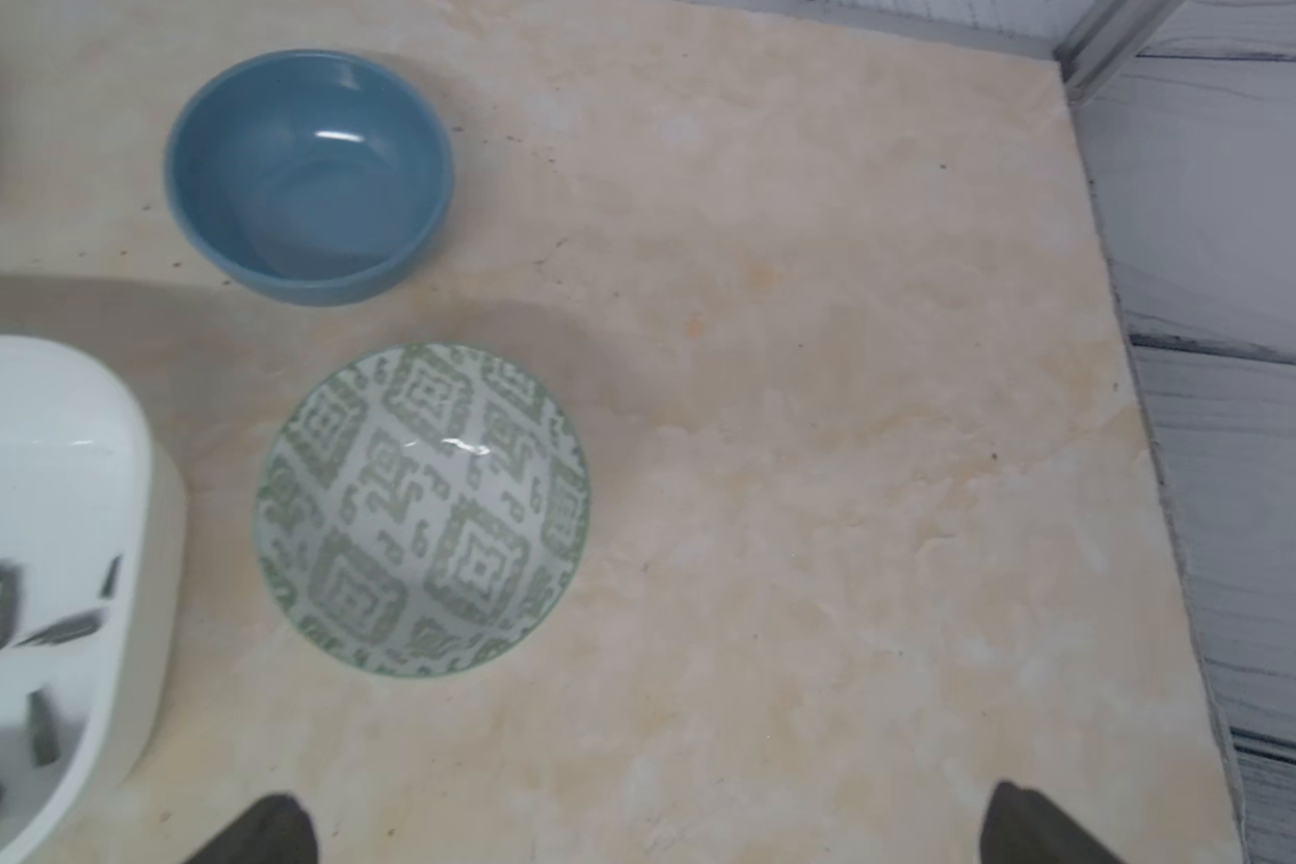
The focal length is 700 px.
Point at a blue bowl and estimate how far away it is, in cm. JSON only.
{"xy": [308, 146], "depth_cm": 34.6}
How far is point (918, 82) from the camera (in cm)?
45.4
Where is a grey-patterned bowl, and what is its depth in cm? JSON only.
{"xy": [426, 475], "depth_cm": 30.2}
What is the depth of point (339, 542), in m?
0.275
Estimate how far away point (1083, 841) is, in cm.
8.0
